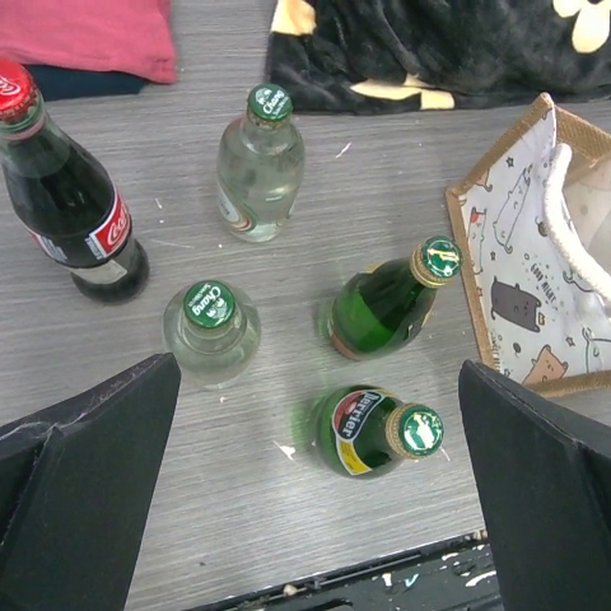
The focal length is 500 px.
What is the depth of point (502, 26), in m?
0.456
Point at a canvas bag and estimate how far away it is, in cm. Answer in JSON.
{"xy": [572, 318], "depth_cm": 35.0}
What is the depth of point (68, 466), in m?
0.085
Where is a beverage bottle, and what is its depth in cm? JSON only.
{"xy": [65, 197], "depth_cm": 25.5}
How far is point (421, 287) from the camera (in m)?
0.303
